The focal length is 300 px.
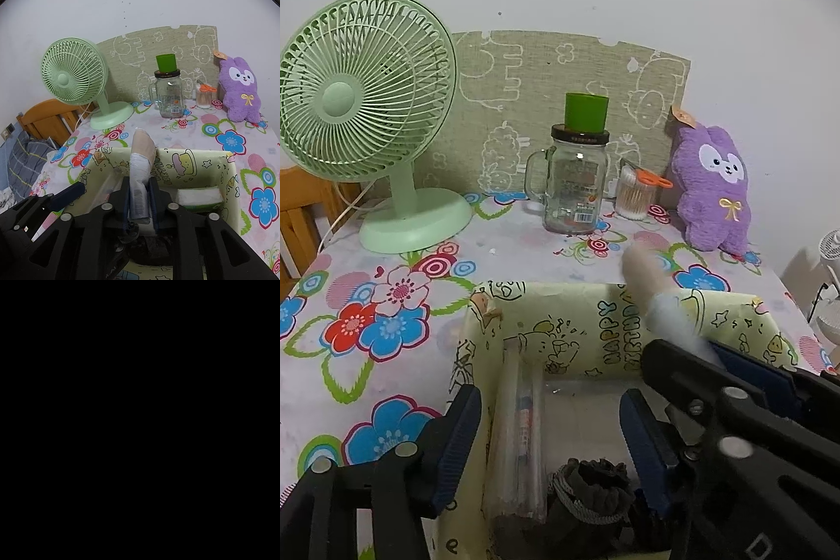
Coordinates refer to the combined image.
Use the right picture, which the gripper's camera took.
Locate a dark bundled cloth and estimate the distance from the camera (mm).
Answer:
(590, 492), 109 mm

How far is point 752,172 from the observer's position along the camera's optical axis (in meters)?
0.493

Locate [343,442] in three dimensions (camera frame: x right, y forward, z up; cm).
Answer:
(-16.4, 16.0, -11.8)

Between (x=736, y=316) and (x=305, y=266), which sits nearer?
(x=736, y=316)

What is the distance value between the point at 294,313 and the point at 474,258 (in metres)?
0.236

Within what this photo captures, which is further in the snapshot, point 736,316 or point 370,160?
point 370,160

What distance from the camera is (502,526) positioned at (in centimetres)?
9.6

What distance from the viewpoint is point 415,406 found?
0.649 ft

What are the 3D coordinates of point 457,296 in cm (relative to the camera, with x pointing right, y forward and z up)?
(-10.5, 29.7, -1.5)

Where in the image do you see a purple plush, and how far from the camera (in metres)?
[712,191], 0.394 metres

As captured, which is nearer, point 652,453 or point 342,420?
point 652,453

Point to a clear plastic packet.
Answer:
(518, 438)

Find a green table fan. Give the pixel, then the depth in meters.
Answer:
(368,117), 0.211 meters

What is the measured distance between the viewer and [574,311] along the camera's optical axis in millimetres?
173

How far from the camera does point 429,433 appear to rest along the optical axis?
0.255 ft

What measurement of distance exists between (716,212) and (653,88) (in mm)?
225

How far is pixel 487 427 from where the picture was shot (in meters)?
0.136

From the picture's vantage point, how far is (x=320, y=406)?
17.6 cm

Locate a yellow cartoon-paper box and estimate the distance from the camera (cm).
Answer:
(560, 292), 16.7 cm

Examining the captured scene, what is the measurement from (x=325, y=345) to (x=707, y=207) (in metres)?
0.505

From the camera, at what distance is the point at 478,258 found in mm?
351

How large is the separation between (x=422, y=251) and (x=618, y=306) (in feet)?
0.909
